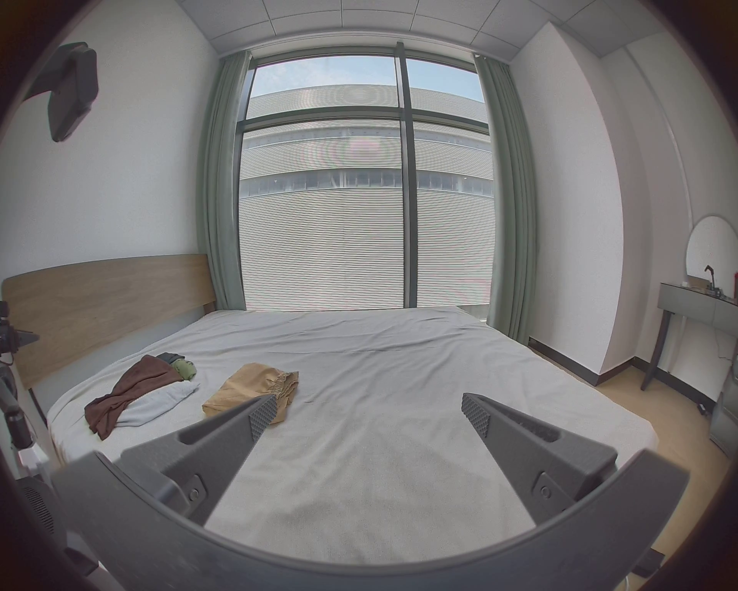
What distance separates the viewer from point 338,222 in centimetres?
150.2

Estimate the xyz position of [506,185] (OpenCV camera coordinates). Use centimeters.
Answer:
(110.5, -88.0, 126.7)

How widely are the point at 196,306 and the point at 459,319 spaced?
1838mm

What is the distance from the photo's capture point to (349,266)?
1568mm

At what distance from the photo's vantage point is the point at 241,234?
4.775 feet

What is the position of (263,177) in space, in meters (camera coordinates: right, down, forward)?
(-0.871, -0.980, 1.392)

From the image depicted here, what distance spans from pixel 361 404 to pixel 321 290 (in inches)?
46.36

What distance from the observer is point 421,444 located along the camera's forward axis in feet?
1.193

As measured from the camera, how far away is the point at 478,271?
150.2cm

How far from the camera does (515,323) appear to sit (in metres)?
1.450

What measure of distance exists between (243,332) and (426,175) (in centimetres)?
166.6

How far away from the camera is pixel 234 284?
1.398m

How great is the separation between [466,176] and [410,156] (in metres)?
0.492

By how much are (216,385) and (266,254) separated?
1191 millimetres

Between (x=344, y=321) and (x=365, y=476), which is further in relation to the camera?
(x=344, y=321)

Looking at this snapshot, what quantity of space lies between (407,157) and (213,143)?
5.087 feet

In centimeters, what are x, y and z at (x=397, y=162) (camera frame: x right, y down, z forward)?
(24.0, -109.3, 144.2)

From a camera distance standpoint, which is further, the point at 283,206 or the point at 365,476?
the point at 283,206

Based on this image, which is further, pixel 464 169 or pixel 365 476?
pixel 464 169

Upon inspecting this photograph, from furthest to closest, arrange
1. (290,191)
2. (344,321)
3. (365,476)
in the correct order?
1. (290,191)
2. (344,321)
3. (365,476)

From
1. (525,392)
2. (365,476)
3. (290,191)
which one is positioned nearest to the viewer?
(365,476)

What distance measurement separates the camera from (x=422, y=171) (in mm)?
1375

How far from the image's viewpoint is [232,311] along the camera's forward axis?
1.376m
